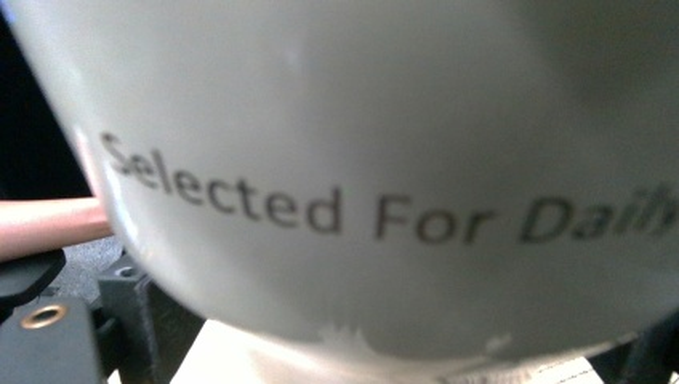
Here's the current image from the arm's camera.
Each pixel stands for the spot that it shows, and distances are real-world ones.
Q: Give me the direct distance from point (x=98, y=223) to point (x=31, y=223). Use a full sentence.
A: Point (x=98, y=223) and point (x=31, y=223) sit about 6 cm from each other.
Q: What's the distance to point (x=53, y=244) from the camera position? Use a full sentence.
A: The depth of point (x=53, y=244) is 39 cm.
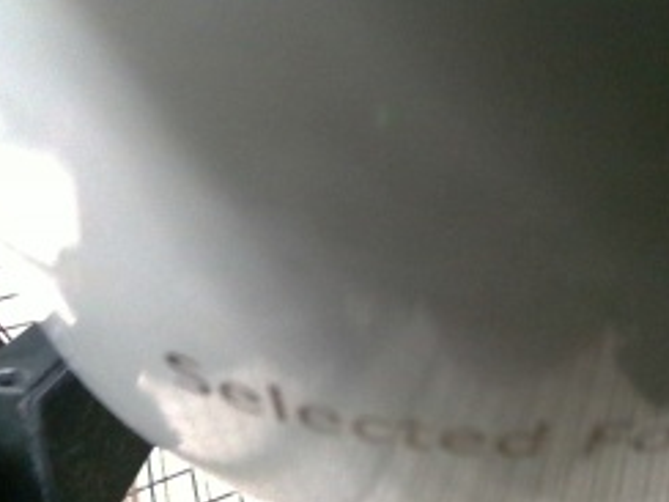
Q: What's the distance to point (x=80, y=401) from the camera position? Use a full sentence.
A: The depth of point (x=80, y=401) is 7 cm.
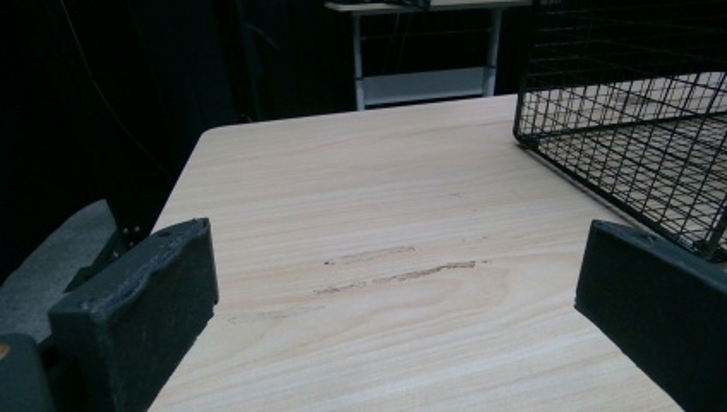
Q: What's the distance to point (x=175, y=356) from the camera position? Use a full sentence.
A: The depth of point (x=175, y=356) is 7 cm.
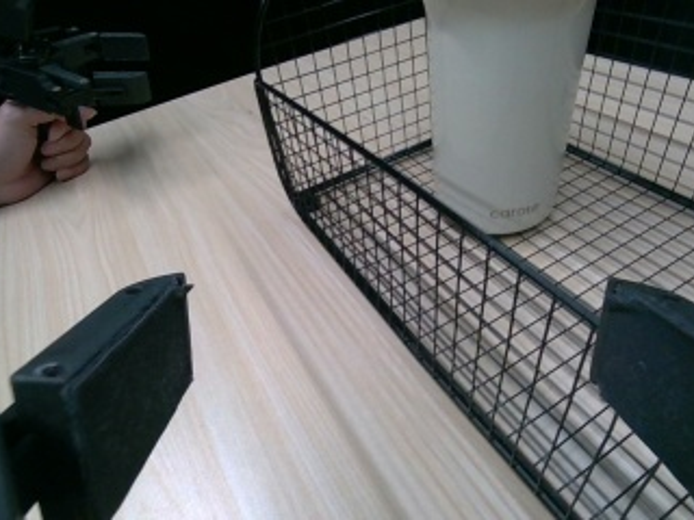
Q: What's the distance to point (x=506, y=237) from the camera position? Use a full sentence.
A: The depth of point (x=506, y=237) is 30 cm.
